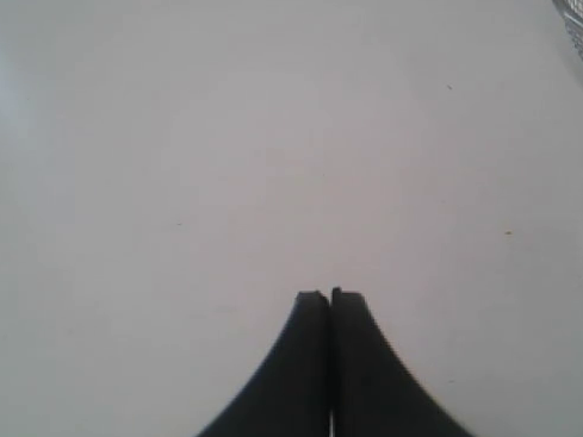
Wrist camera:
Looking through the camera, the point at (345,211) is about 13 inches away.
The offset in depth of the point at (81,11) relative to the point at (546,203) is 9 inches.
In camera coordinates, the point at (11,102) has a depth of 17 inches.
Of the point at (274,426) and the point at (576,94), nearest the camera position is the point at (274,426).
